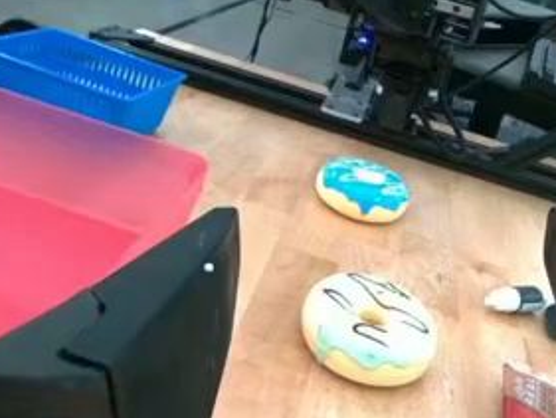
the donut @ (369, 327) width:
8 centimeters
